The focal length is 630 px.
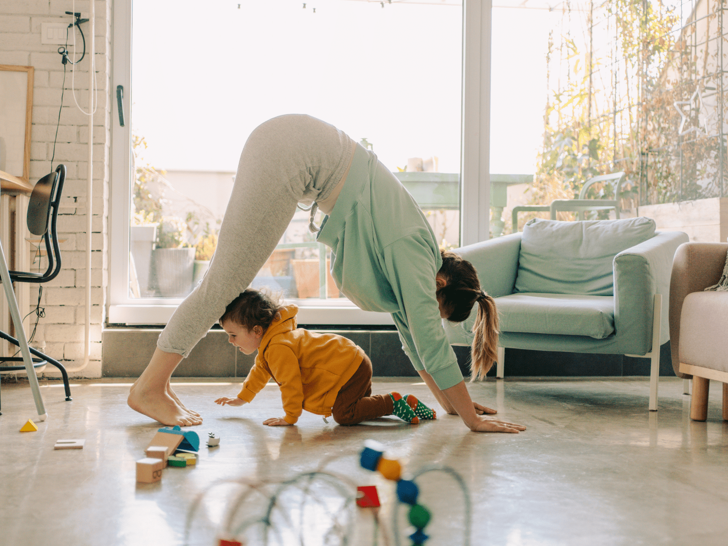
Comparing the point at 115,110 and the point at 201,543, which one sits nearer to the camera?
the point at 201,543

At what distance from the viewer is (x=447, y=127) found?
3350 millimetres

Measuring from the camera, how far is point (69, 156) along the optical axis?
2812 millimetres

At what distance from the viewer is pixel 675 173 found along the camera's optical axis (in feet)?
11.0

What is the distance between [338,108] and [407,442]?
209 centimetres

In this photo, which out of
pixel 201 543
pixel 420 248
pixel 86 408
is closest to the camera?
pixel 201 543

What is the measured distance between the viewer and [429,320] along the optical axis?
1657mm

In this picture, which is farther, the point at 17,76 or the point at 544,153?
the point at 544,153

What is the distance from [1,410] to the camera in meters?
2.07

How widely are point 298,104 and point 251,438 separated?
2056mm

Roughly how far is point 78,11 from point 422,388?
7.49 feet

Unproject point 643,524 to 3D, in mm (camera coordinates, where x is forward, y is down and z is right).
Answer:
(1132, 449, 499)

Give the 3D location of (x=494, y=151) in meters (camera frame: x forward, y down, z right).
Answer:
(3.34, -0.64, 0.69)

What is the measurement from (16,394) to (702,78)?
3.65m

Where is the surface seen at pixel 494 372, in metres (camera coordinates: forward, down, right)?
(3.08, 0.48, 0.64)

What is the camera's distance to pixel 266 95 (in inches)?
128

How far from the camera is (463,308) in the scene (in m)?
1.90

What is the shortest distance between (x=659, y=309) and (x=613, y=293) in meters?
0.33

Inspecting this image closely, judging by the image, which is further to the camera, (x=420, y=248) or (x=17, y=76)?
(x=17, y=76)

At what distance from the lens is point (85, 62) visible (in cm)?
283

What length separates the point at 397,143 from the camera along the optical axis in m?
3.34

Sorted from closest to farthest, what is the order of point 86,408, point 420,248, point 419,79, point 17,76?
1. point 420,248
2. point 86,408
3. point 17,76
4. point 419,79

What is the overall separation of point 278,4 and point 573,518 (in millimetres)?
2902
